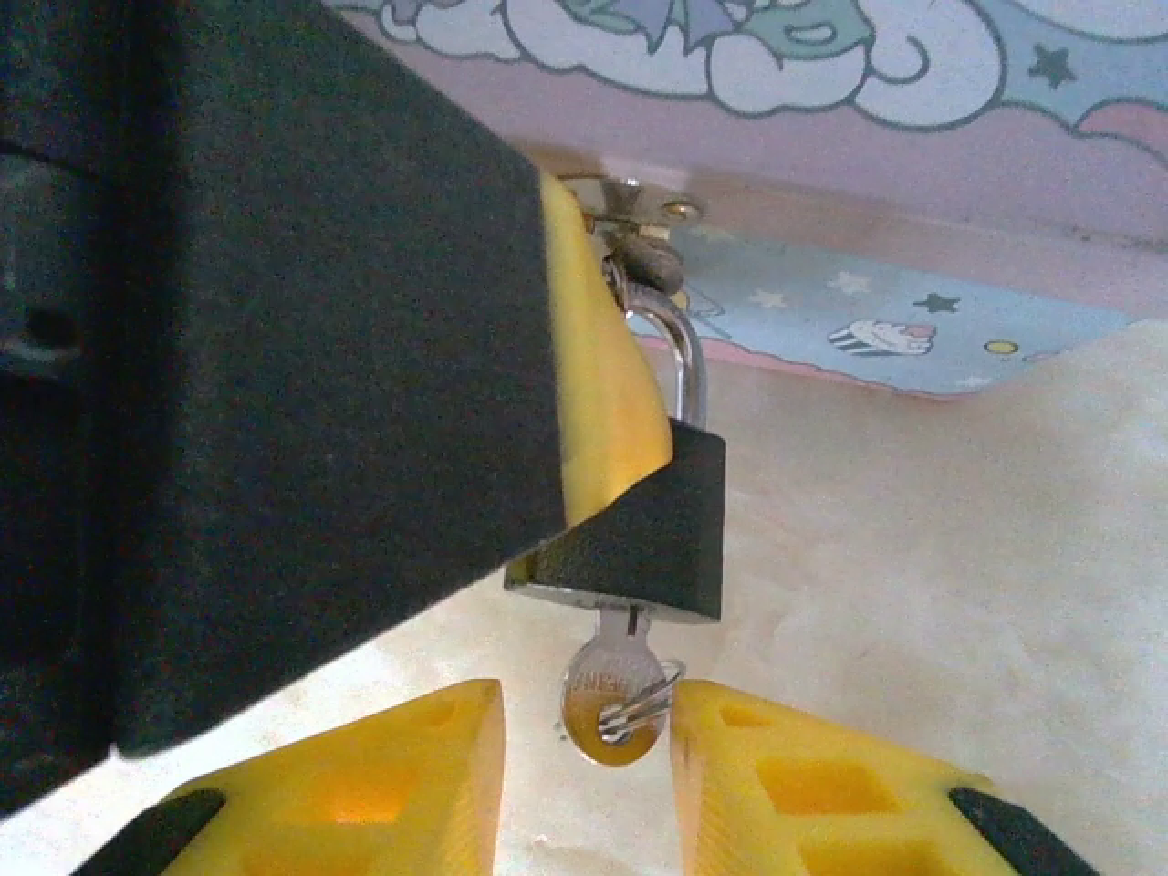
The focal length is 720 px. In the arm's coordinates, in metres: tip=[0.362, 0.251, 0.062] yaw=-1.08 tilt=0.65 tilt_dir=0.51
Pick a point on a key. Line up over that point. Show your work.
Key: at (614, 699)
Spot straight below the gripper: (589, 716)
Offset right in the picture ≈ 0.003 m
Offset up in the picture ≈ 0.002 m
Picture right, in the arm's axes = (cos(yaw), sin(yaw)) = (cos(-1.08), sin(-1.08)) = (0.471, -0.882)
Picture up, in the arm's axes = (-sin(yaw), cos(yaw)) = (0.882, 0.471)
Move = offset right * picture right + offset up * picture up = 0.003 * (0.471, -0.882) + 0.002 * (0.882, 0.471) = (0.003, -0.002) m
New position = tip + move = (0.362, 0.251) + (0.003, -0.002) = (0.365, 0.249) m
Distance to move = sqrt(0.003^2 + (-0.002)^2) = 0.004 m
Lined up before moving (within 0.02 m)? 0.004 < 0.02, so yes
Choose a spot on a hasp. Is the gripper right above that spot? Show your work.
Hasp: at (630, 201)
Spot straight below the gripper: (589, 716)
Offset right in the picture ≈ 0.005 m
Offset up in the picture ≈ 0.064 m
Picture right, in the arm's axes = (cos(yaw), sin(yaw)) = (cos(-1.08), sin(-1.08)) = (0.471, -0.882)
Picture up, in the arm's axes = (-sin(yaw), cos(yaw)) = (0.882, 0.471)
Move = offset right * picture right + offset up * picture up = 0.005 * (0.471, -0.882) + 0.064 * (0.882, 0.471) = (0.059, 0.026) m
New position = tip + move = (0.362, 0.251) + (0.059, 0.026) = (0.421, 0.277) m
Distance to move = sqrt(0.059^2 + 0.026^2) = 0.064 m
Lined up (within 0.02 m)? 0.064 >= 0.02, so no
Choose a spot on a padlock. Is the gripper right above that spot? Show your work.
Padlock: at (630, 539)
Spot straight below the gripper: (589, 716)
Offset right in the picture ≈ 0.005 m
Offset up in the picture ≈ 0.022 m
Picture right, in the arm's axes = (cos(yaw), sin(yaw)) = (cos(-1.08), sin(-1.08)) = (0.471, -0.882)
Picture up, in the arm's axes = (-sin(yaw), cos(yaw)) = (0.882, 0.471)
Move = offset right * picture right + offset up * picture up = 0.005 * (0.471, -0.882) + 0.022 * (0.882, 0.471) = (0.022, 0.006) m
New position = tip + move = (0.362, 0.251) + (0.022, 0.006) = (0.384, 0.257) m
Distance to move = sqrt(0.022^2 + 0.006^2) = 0.023 m
Lined up (within 0.02 m)? 0.023 >= 0.02, so no
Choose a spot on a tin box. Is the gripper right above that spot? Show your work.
Tin box: at (858, 92)
Spot straight below the gripper: (589, 716)
Offset right in the picture ≈ 0.030 m
Offset up in the picture ≈ 0.071 m
Picture right, in the arm's axes = (cos(yaw), sin(yaw)) = (cos(-1.08), sin(-1.08)) = (0.471, -0.882)
Picture up, in the arm's axes = (-sin(yaw), cos(yaw)) = (0.882, 0.471)
Move = offset right * picture right + offset up * picture up = 0.030 * (0.471, -0.882) + 0.071 * (0.882, 0.471) = (0.077, 0.007) m
New position = tip + move = (0.362, 0.251) + (0.077, 0.007) = (0.439, 0.258) m
Distance to move = sqrt(0.077^2 + 0.007^2) = 0.077 m
Lined up (within 0.02 m)? 0.077 >= 0.02, so no
